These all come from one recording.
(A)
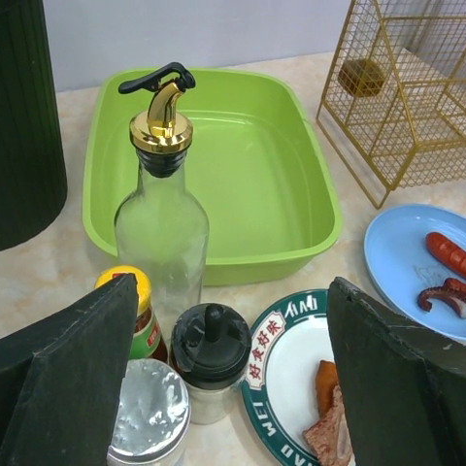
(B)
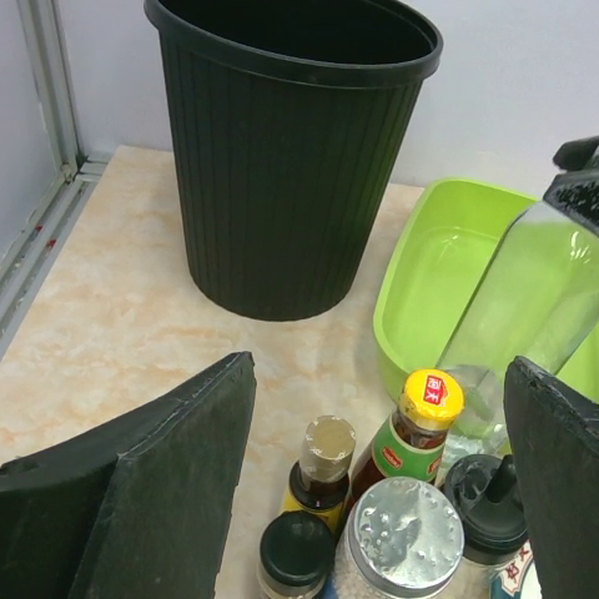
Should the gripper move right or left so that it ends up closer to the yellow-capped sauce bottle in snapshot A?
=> left
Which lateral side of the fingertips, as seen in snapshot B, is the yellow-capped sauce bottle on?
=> right
